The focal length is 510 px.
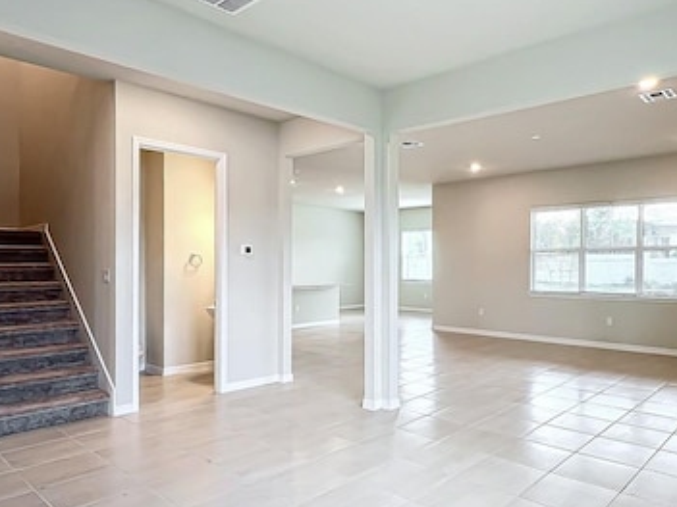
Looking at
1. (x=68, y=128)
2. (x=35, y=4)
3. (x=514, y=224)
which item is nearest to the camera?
(x=35, y=4)

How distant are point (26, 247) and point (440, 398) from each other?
4569 millimetres

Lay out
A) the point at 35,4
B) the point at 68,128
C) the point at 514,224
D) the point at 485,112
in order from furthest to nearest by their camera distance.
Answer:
the point at 514,224, the point at 68,128, the point at 485,112, the point at 35,4

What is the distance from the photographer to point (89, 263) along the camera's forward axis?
5.17 meters

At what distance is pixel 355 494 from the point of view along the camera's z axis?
9.21 ft

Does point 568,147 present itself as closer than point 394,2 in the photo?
No

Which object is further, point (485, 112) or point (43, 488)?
point (485, 112)

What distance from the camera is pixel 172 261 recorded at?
6.24 meters

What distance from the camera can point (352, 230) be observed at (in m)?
13.8

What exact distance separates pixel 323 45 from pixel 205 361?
14.1 ft

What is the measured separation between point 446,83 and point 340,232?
31.3 ft

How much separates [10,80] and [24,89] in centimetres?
19

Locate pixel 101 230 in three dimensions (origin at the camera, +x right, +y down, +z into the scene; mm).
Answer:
(-2081, -201, 4969)

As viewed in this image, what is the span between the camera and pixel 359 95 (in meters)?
4.33

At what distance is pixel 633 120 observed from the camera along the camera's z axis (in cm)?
497

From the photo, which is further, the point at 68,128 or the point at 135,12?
the point at 68,128

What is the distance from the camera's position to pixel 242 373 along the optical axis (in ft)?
17.8

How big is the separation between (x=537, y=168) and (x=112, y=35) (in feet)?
21.2

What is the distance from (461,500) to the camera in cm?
266

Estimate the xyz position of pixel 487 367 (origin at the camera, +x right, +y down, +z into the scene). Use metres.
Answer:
(1.87, 1.41, 6.09)

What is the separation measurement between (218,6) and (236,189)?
247 centimetres

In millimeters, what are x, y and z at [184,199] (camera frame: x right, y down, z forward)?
(-1738, -623, 6316)

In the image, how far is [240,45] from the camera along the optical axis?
3.54 meters
